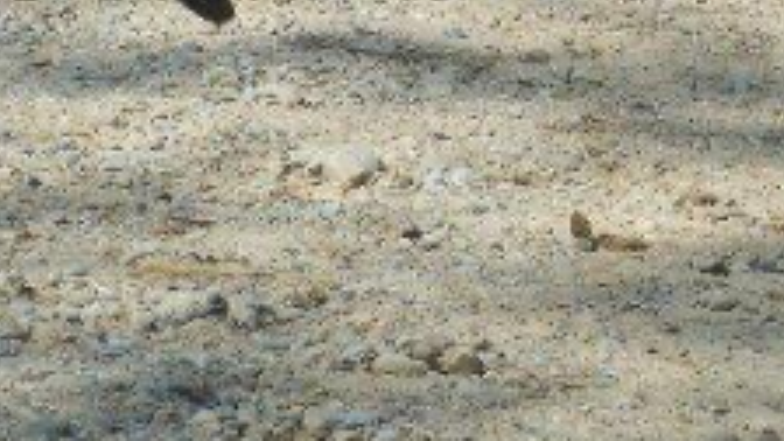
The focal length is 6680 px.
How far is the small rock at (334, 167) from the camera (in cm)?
636.1
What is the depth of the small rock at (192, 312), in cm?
571.1
